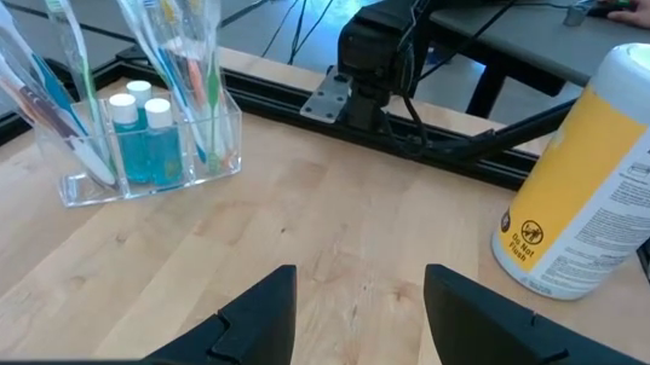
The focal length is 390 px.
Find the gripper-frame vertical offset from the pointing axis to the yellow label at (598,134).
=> Up by 0.009 meters.
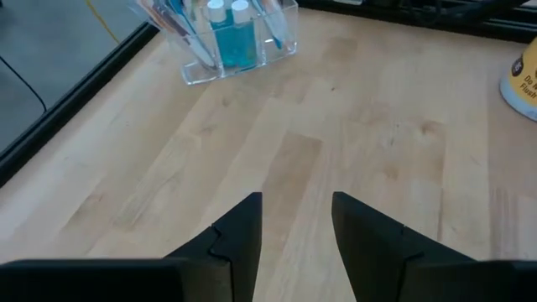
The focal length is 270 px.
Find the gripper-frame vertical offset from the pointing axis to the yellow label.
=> Up by 0.031 meters.
